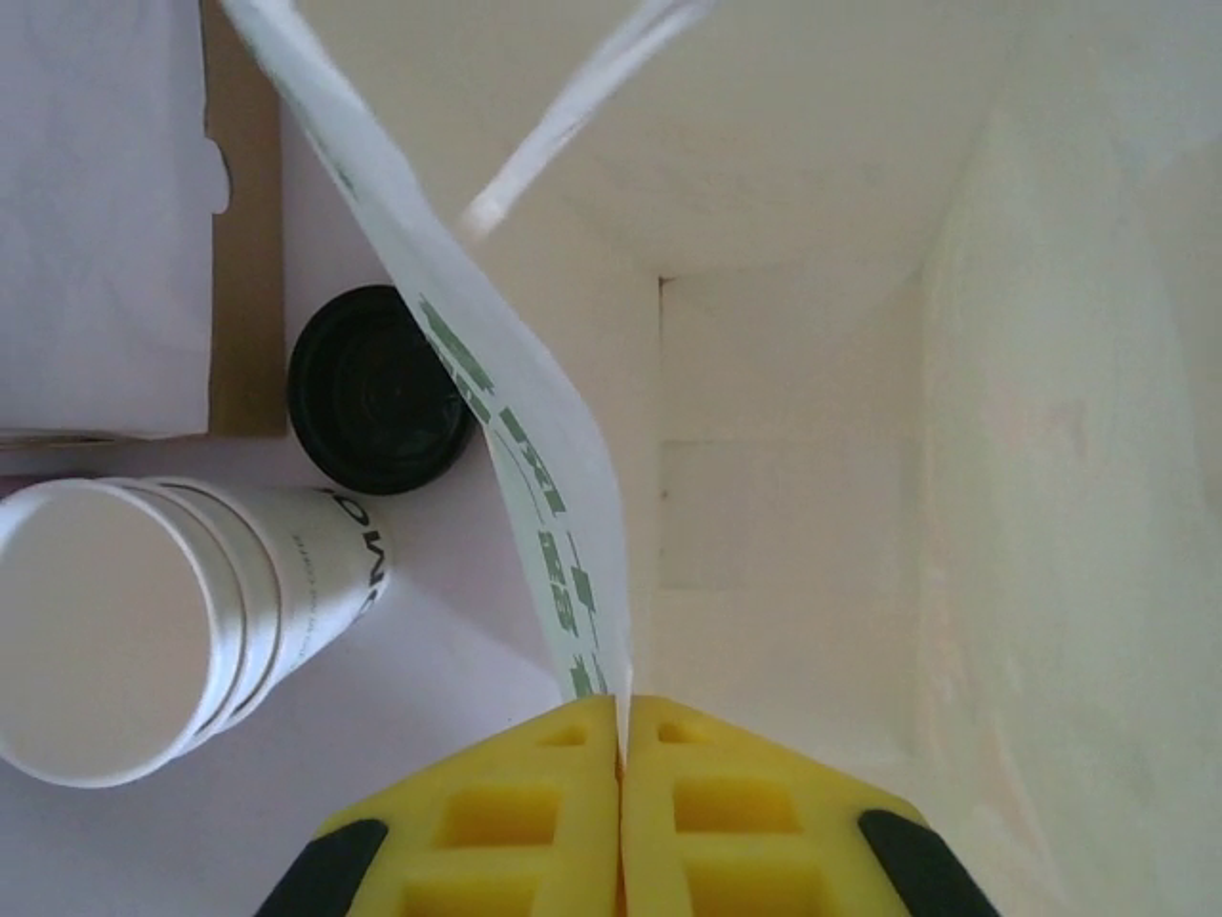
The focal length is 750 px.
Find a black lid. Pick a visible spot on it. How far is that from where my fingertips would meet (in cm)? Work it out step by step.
Where the fingertips would meet: at (624, 737), depth ≈ 9.4 cm
Black lid: at (379, 415), depth ≈ 33.9 cm
Ahead = object depth − fingertip depth = 33.9 − 9.4 = 24.5 cm
Right of the fingertips ≈ -10.7 cm
Down from the fingertips ≈ -5.4 cm
Distance = √(ahead² + right² + down²) = √(24.5² + (-10.7)² + (-5.4)²) = 27.3 cm
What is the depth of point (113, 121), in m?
0.33
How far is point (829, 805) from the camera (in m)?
0.07
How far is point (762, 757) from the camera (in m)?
0.07
